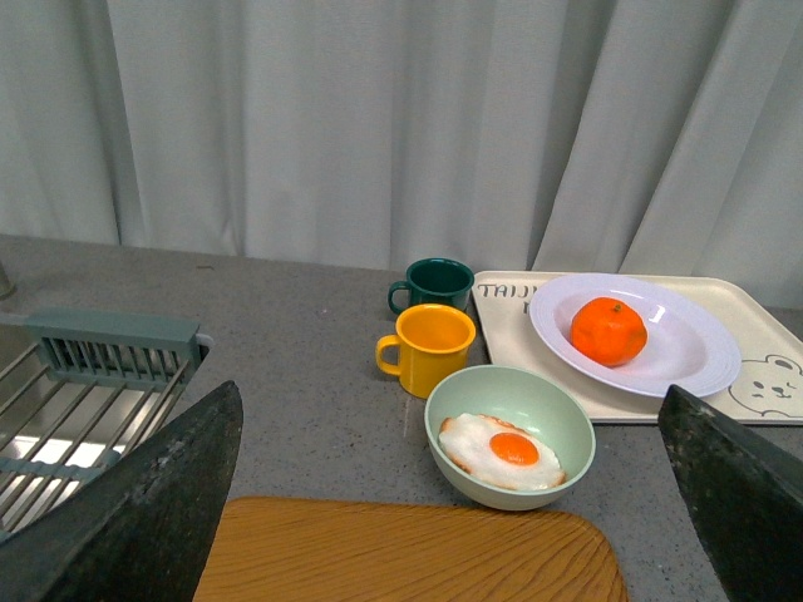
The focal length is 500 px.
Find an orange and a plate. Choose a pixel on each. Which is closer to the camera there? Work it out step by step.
Orange: pixel (609, 331), depth ≈ 52.2 cm
Plate: pixel (690, 353), depth ≈ 57.5 cm
Compare the depths: 52.2 < 57.5
Answer: orange
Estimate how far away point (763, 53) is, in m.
0.519
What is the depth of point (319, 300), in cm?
63.4
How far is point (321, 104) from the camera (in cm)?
58.5
